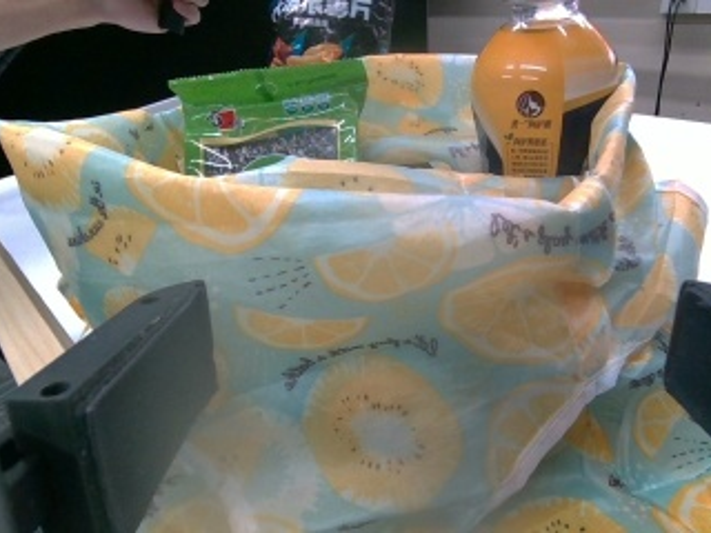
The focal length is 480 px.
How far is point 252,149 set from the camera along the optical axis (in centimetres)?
26.7

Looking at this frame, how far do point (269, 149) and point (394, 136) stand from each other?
0.069 metres

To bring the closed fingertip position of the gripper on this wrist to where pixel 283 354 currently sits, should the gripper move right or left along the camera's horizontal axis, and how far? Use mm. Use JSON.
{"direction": "left", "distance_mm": 36}

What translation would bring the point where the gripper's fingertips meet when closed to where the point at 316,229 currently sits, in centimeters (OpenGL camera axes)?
(-2.7, 1.5, -0.3)

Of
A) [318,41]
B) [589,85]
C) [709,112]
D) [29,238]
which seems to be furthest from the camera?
[709,112]

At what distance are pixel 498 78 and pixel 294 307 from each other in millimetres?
132

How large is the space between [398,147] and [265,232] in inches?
6.69

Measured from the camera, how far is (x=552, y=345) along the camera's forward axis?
0.403ft

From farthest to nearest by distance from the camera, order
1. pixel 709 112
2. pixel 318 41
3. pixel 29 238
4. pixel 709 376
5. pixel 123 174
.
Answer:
pixel 709 112 → pixel 29 238 → pixel 318 41 → pixel 123 174 → pixel 709 376

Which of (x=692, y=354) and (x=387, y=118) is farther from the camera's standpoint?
(x=387, y=118)

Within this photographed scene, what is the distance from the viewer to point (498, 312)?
0.381ft

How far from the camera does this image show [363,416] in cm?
12.7

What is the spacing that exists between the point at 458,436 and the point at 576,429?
0.198ft

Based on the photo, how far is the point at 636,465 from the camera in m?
0.154

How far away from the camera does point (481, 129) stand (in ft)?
0.695

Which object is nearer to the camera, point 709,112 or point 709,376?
point 709,376

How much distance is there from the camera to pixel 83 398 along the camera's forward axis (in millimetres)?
59

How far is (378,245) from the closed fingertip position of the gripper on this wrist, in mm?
17

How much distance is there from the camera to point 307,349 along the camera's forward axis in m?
0.125

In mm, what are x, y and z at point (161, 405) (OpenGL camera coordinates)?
(-29, -21, -75)

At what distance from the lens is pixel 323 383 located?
0.127 metres

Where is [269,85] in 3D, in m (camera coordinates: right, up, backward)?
(-0.045, 0.097, -0.263)

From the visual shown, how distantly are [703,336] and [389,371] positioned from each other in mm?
70

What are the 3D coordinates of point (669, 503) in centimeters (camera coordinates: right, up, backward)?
(10.0, -7.5, -14.5)

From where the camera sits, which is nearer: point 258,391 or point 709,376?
point 709,376

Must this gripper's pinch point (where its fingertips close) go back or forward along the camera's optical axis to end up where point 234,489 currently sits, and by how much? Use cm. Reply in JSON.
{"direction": "forward", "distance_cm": 2.9}

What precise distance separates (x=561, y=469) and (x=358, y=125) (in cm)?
19.7
